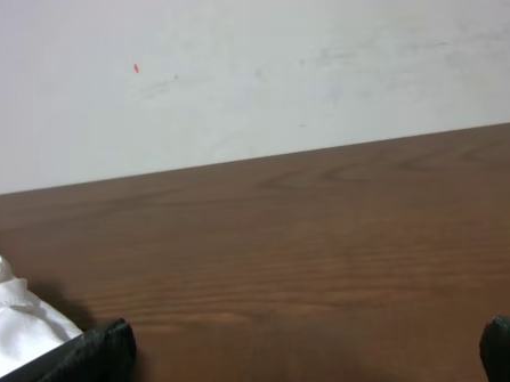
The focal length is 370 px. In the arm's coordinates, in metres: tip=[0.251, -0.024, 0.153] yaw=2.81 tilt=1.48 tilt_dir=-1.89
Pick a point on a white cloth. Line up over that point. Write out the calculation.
White cloth: pixel (3, 326)
Where the gripper would land: below the picture
Gap right in the picture ≈ -0.184 m
Gap up in the picture ≈ 0.080 m
Picture right, in the arm's axes = (cos(yaw), sin(yaw)) = (cos(2.81), sin(2.81)) = (-0.946, 0.326)
Picture up, in the arm's axes = (-sin(yaw), cos(yaw)) = (-0.326, -0.946)
Move = gap right * picture right + gap up * picture up = -0.184 * (-0.946, 0.326) + 0.080 * (-0.326, -0.946) = (0.148, -0.136) m
New position = tip + move = (0.251, -0.024) + (0.148, -0.136) = (0.399, -0.160) m
Distance to move = sqrt(0.148^2 + (-0.136)^2) = 0.201 m
Lined up already (within 0.02 m)? 0.201 >= 0.02, so no
